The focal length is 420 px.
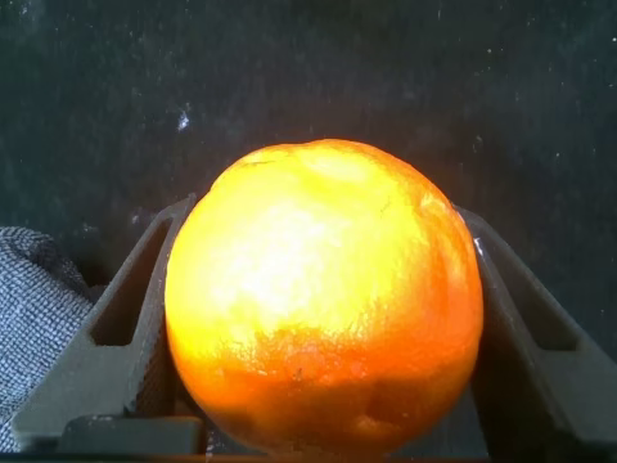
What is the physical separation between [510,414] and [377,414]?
27 mm

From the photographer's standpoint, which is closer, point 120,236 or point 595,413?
point 595,413

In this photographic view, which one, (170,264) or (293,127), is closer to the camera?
(170,264)

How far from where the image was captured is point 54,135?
13.4 cm

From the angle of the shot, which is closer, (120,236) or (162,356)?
(162,356)

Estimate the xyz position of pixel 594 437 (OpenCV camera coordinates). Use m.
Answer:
(0.042, 0.030, 0.063)

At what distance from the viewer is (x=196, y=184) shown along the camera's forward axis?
0.134 m

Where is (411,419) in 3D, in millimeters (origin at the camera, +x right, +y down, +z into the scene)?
(18, 33, 73)

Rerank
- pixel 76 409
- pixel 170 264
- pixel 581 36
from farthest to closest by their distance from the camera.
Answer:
1. pixel 581 36
2. pixel 170 264
3. pixel 76 409

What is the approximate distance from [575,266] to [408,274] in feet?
0.290

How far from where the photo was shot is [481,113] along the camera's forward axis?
0.125 metres

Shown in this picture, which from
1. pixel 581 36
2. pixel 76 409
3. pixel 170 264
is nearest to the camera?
pixel 76 409

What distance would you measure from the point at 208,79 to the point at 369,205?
0.266 feet

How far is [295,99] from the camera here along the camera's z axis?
0.128 metres

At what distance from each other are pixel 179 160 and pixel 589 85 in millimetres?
123

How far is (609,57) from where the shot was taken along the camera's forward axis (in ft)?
0.397

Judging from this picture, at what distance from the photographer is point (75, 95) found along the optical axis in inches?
5.20

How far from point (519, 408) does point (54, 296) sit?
0.107m

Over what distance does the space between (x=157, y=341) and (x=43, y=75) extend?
0.108 meters

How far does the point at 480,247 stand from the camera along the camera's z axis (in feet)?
0.322

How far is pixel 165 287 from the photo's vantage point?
8.7cm

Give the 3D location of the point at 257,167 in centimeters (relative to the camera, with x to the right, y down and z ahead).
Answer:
(-1.0, -1.3, 8.3)

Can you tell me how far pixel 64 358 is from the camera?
7.1 cm
